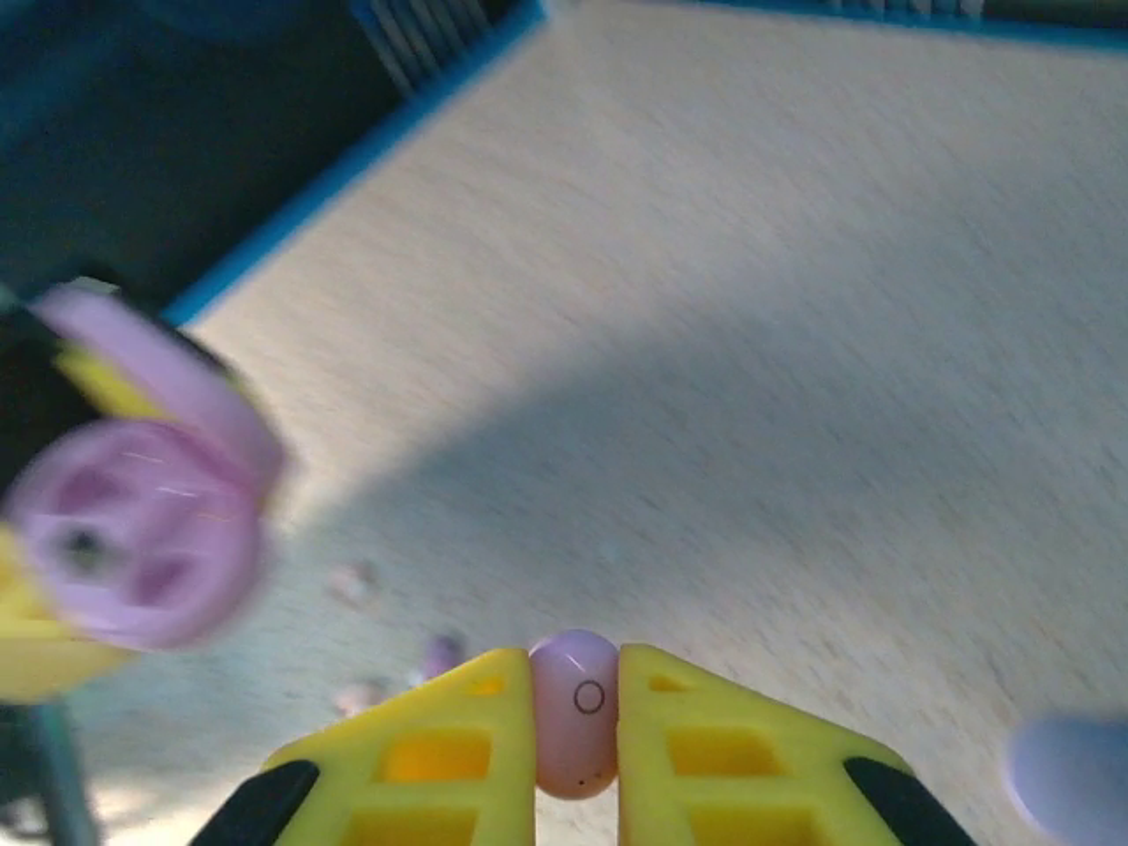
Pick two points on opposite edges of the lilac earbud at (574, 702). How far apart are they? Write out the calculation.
Actual size ~ 2.1 cm
Endpoints: (574, 630), (574, 799)
Size in pixels = 799 - 630 = 169 px
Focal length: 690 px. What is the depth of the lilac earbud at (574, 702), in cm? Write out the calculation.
Distance from the camera = focal length * actual size / size in pixels = 690 * 2.1 / 169 = 8.6 cm
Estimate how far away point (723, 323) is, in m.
0.40
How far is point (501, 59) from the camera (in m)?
0.68
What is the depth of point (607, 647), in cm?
9.1
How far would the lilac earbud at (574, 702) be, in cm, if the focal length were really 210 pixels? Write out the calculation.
Distance from the camera = focal length * actual size / size in pixels = 210 * 2.1 / 169 = 2.6 cm
